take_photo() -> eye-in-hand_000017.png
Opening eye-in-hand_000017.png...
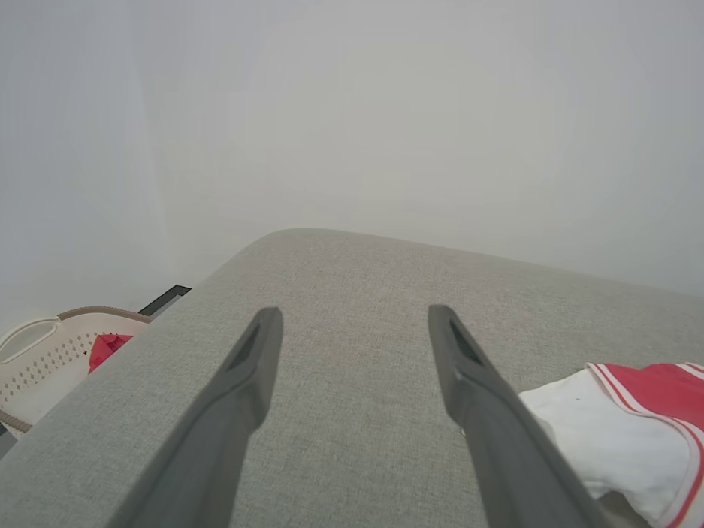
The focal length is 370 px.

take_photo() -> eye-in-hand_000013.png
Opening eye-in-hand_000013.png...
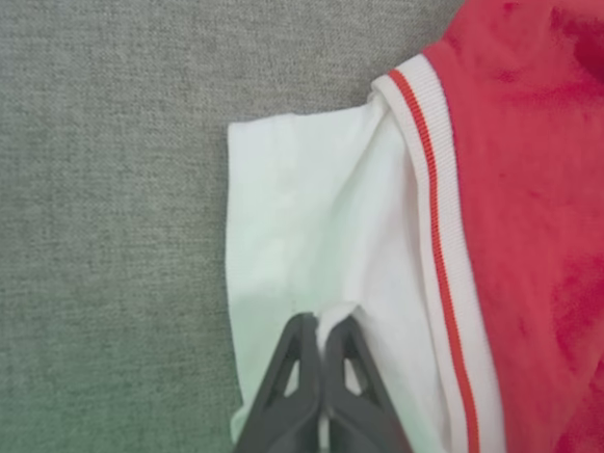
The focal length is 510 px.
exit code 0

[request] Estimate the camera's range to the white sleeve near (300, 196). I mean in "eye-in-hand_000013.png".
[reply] 13.8 centimetres
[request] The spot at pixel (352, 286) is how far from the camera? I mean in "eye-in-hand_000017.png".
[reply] 39.7 centimetres
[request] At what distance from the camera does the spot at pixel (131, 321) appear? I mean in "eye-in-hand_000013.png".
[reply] 12.4 centimetres
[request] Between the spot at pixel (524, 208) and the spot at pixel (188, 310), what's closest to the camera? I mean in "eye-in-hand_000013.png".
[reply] the spot at pixel (188, 310)
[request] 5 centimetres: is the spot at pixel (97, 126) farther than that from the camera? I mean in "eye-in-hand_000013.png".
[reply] yes
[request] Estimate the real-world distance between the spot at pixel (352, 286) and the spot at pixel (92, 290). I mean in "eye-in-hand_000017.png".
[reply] 62.7 centimetres
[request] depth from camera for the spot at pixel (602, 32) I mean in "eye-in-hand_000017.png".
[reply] 51.1 centimetres
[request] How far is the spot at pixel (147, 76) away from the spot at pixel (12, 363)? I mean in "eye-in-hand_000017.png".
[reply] 57.3 centimetres
